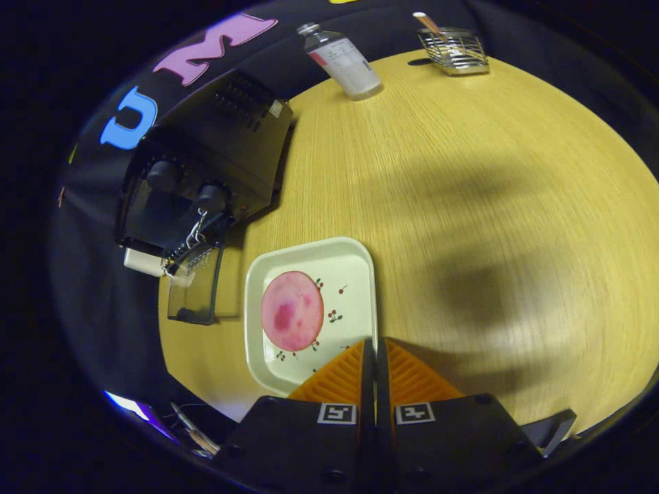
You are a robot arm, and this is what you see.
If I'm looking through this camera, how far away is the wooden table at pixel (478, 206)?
Approximately 133 mm
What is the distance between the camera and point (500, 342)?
Approximately 97 mm
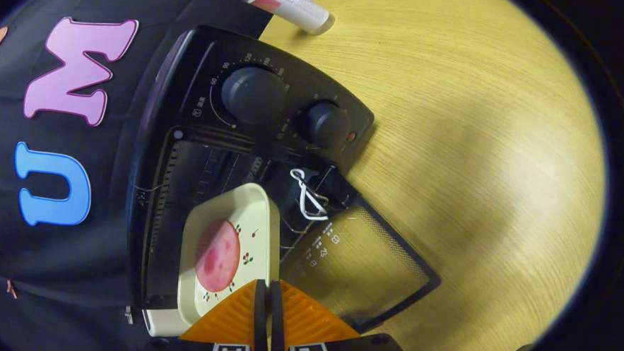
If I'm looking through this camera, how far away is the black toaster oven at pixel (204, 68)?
Approximately 102 mm
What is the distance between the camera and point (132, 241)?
Approximately 133 mm
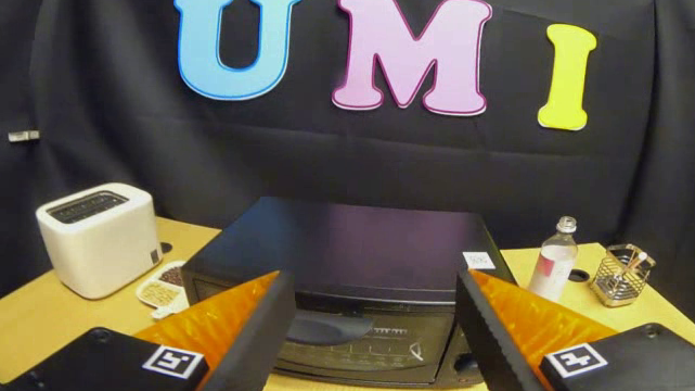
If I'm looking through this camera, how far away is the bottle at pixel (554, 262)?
Approximately 478 mm
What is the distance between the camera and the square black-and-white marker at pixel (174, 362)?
Approximately 72 mm
